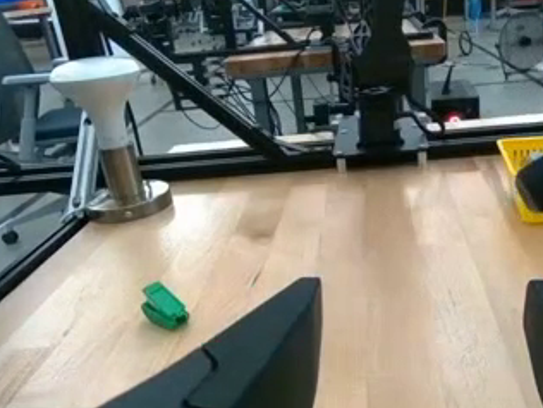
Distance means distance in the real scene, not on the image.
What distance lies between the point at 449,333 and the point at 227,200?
1.234 feet

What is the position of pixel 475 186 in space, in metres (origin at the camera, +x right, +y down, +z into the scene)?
(0.240, -0.021, 0.631)

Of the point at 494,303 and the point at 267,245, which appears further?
the point at 267,245

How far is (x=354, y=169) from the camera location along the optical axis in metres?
0.748

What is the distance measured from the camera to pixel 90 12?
2.350 feet

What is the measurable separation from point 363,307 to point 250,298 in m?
0.100

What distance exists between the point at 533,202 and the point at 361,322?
0.186 m

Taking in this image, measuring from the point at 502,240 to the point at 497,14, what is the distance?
3643mm

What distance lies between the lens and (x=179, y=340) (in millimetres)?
448

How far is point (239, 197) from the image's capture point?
2.346ft

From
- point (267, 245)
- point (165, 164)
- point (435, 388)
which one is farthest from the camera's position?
point (165, 164)

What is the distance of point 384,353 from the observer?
15.21 inches

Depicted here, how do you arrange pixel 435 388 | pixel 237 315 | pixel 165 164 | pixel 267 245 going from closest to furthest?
pixel 435 388 → pixel 237 315 → pixel 267 245 → pixel 165 164

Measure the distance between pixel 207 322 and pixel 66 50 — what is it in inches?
16.80

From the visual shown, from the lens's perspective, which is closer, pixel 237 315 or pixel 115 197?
pixel 237 315

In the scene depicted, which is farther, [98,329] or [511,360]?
[98,329]

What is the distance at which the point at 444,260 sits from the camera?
489mm

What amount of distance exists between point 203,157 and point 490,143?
399 millimetres

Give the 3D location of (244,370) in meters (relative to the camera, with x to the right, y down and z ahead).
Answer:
(-0.003, 0.021, 0.070)

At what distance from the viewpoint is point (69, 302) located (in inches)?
21.12

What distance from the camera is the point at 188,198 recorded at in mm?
735

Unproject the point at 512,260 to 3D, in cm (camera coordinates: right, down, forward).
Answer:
(21.4, 5.1, 46.7)

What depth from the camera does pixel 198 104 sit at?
0.772 metres
